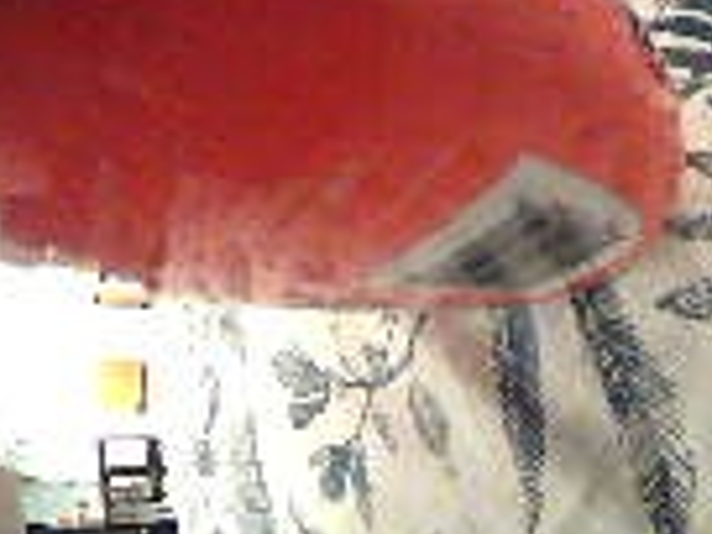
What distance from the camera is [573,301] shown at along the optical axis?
0.081m

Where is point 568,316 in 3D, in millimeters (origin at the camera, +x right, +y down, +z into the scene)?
(48, 13, 82)

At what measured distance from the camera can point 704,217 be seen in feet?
0.188

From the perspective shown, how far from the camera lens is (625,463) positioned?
68 mm

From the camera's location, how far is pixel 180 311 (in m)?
0.410

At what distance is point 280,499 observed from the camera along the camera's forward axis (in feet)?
0.664

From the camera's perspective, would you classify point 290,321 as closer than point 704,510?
No

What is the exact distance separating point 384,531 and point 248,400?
130mm

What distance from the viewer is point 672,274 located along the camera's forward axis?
2.47 inches

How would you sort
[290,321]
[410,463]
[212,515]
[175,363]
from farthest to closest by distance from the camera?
[175,363] → [212,515] → [290,321] → [410,463]

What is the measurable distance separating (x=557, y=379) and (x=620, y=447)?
21mm

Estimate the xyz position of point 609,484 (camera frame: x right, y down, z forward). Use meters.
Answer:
(0.053, 0.051, 0.071)

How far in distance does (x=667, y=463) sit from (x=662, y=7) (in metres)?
0.104

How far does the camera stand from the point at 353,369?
151 mm

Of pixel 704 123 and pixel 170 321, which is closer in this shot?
pixel 704 123

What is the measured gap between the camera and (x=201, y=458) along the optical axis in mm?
319

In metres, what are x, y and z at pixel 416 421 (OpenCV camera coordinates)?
(0.017, 0.050, 0.122)

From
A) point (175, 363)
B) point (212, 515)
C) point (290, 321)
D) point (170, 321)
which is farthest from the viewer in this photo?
point (170, 321)

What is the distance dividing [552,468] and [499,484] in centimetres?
1.7

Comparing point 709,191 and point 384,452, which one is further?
point 384,452

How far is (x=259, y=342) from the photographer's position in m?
0.230

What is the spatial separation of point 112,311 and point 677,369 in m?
4.958

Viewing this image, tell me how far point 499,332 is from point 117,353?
4.847 metres
